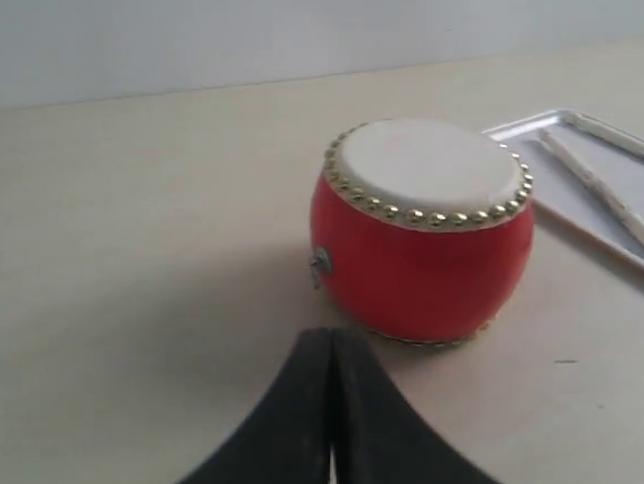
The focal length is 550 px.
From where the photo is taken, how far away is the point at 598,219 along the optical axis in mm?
467

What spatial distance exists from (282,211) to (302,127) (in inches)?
6.26

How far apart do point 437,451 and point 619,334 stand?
344 mm

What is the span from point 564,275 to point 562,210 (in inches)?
3.52

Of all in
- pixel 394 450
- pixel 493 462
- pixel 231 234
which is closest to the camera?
pixel 394 450

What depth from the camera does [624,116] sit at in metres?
0.635

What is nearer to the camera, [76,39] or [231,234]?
[231,234]

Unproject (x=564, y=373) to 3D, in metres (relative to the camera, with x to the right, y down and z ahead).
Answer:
(0.146, 0.079, 0.338)

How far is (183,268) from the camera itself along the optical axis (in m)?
0.401

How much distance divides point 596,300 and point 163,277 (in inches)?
11.96

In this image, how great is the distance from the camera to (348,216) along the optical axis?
305 millimetres

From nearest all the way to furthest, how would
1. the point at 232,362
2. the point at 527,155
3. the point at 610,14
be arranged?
the point at 232,362
the point at 527,155
the point at 610,14

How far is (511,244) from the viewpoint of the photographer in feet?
0.997

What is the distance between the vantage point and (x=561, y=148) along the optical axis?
553 mm

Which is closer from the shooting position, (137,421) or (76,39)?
(137,421)

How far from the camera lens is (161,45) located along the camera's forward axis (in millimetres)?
615

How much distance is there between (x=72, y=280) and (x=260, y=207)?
0.154 m

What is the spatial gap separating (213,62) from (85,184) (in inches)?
9.55

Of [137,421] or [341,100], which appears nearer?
[137,421]

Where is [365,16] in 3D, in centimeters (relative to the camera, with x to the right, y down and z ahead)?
(5.4, -28.0, 67.9)

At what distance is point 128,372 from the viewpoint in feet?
1.078

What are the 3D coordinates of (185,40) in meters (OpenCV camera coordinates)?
(-0.154, -0.227, 0.621)

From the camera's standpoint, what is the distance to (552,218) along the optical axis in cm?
46.5
